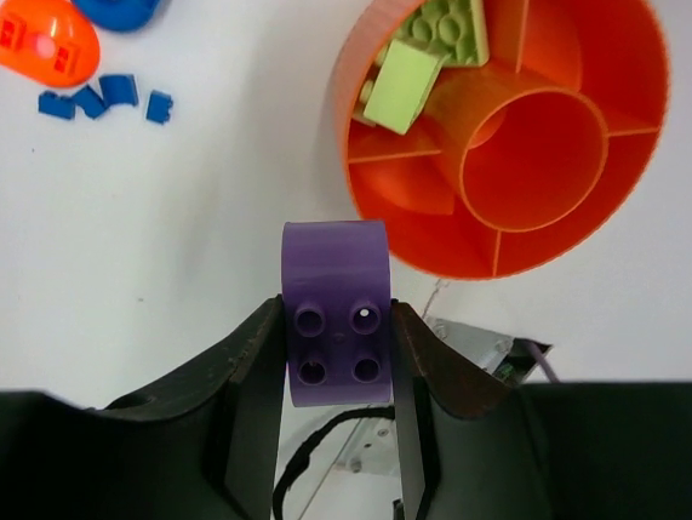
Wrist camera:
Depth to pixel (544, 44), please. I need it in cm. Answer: Approximately 25.0 cm.
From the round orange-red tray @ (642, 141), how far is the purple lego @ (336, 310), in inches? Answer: Approximately 7.0 in.
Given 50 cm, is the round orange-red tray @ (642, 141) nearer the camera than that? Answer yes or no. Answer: Yes.
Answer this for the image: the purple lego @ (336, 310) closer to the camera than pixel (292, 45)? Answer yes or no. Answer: Yes.
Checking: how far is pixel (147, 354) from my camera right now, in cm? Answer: Approximately 37.1 cm.
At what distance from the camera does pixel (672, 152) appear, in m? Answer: Approximately 0.318 m.
